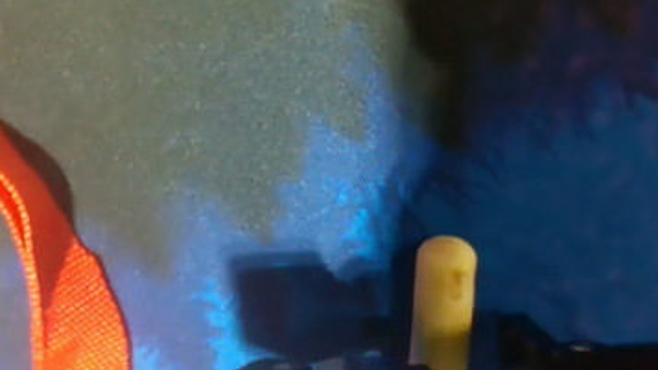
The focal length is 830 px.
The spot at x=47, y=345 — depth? 19.9 centimetres
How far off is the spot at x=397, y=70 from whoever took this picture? 20.0 centimetres
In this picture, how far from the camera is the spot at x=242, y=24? 19.7 centimetres
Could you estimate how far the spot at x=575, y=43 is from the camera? 19.8 centimetres
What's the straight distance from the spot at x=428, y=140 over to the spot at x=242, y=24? 5.4 centimetres
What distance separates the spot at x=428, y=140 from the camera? 20.6 centimetres
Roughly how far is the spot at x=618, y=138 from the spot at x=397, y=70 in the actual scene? 5.7 centimetres
